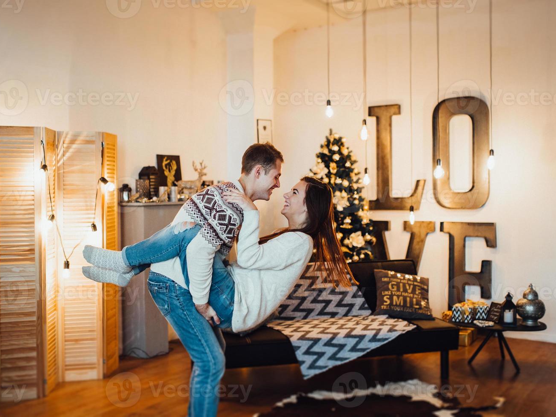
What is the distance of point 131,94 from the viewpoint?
490cm

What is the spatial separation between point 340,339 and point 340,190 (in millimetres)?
2103

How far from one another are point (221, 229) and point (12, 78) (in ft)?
8.29

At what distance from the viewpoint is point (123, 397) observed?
3675 millimetres

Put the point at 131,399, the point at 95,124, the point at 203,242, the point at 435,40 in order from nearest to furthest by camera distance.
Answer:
the point at 203,242 < the point at 131,399 < the point at 95,124 < the point at 435,40

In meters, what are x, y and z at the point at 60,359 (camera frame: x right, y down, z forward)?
(-1.65, 1.14, 3.98)

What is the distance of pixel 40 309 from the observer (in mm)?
3698

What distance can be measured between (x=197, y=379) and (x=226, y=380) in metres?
1.60

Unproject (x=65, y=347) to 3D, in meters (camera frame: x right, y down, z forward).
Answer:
(-1.61, 1.06, 4.00)

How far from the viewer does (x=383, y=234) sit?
19.4ft

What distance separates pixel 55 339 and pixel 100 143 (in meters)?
1.52

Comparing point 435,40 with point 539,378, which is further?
point 435,40

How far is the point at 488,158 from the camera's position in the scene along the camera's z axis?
211 inches

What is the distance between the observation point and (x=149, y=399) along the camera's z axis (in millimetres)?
3636

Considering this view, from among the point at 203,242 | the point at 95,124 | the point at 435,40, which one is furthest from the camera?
the point at 435,40

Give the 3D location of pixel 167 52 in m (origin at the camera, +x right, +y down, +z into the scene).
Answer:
(-1.09, -1.54, 5.22)

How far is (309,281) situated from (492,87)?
9.28 feet

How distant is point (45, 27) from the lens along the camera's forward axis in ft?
13.8

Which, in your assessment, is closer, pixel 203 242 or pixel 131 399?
pixel 203 242

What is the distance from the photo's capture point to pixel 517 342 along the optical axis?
5146 millimetres

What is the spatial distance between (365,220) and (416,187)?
761 millimetres

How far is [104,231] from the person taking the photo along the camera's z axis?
4.11 m

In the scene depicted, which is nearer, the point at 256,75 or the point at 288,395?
the point at 288,395
